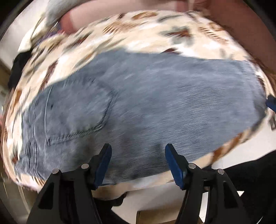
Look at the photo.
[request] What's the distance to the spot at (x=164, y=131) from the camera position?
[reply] approx. 0.135 m
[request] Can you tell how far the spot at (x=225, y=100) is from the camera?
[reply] approx. 0.145 m
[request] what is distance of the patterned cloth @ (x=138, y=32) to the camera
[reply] approx. 0.248 m
